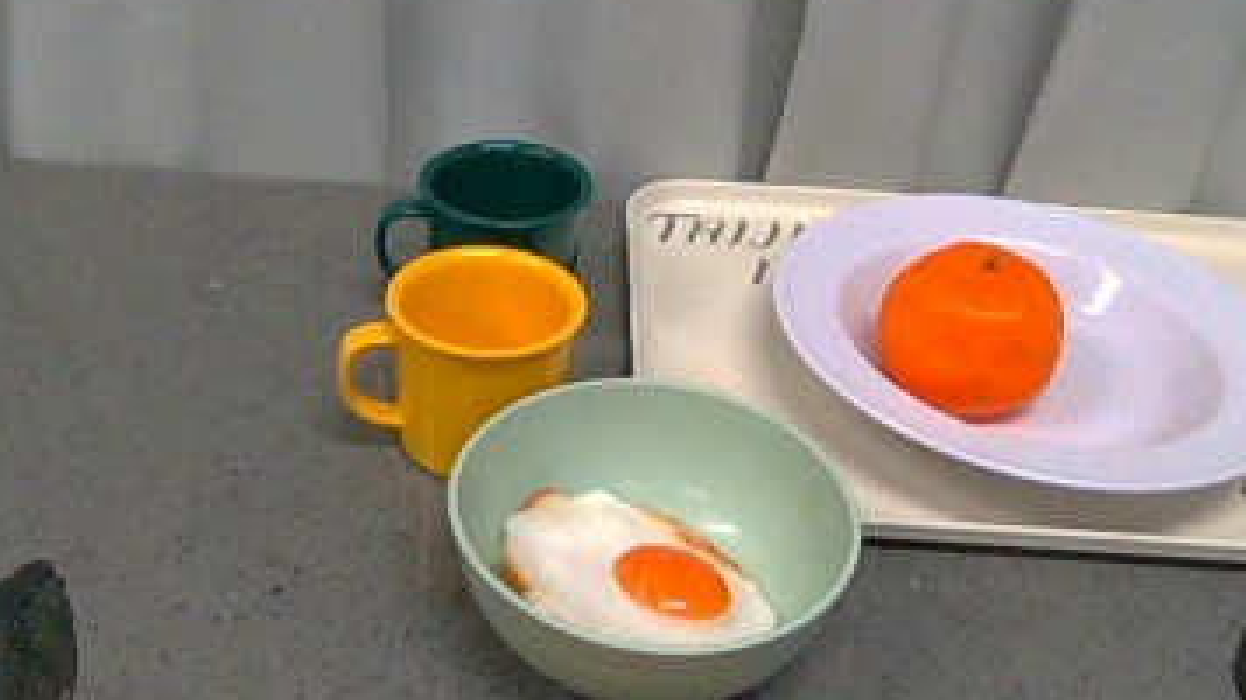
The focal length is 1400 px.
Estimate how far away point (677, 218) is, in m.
0.72
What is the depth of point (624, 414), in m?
0.51
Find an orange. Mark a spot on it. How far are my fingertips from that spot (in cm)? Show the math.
Where the fingertips would meet: pixel (657, 614), depth ≈ 10.2 cm
Orange: pixel (974, 313), depth ≈ 56.3 cm
Ahead = object depth - fingertip depth = 56.3 - 10.2 = 46.1 cm
Right of the fingertips ≈ 17.5 cm
Down from the fingertips ≈ -3.7 cm
Total distance = √(ahead² + right² + down²) = √(46.1² + 17.5² + (-3.7)²) = 49.4 cm
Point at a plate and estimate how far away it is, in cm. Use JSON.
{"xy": [1174, 393], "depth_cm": 61.7}
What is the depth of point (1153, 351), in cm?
64.5
